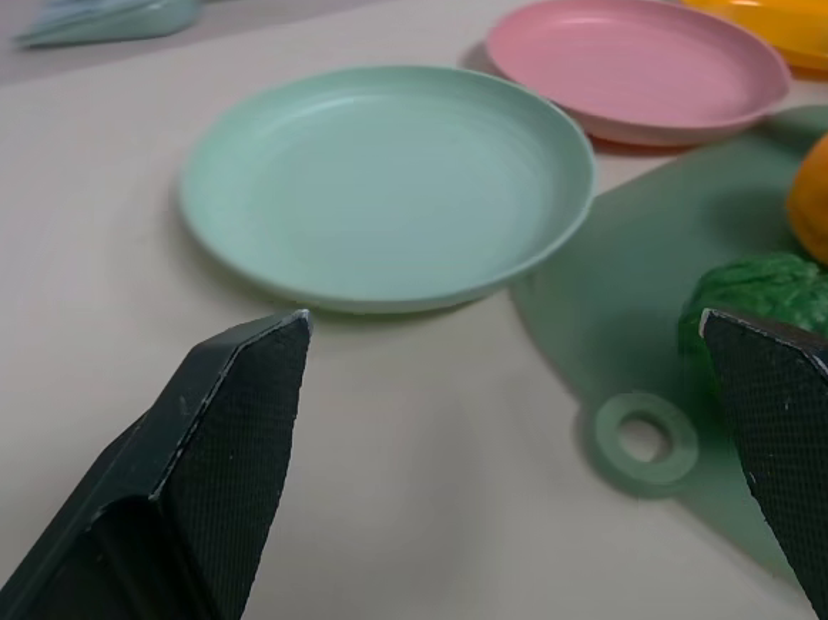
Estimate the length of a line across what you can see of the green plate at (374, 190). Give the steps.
Actual size ≈ 18.6 cm
Endpoints: (178, 190), (592, 190)
Apparent size = 592 − 178 = 414 px
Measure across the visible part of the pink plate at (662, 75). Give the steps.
Actual size ≈ 18.7 cm
Endpoints: (486, 52), (789, 92)
Apparent size = √((789 − 486)² + (92 − 52)²) = 306 px
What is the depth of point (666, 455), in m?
0.187
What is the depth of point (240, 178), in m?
0.278
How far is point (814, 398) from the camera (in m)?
0.071
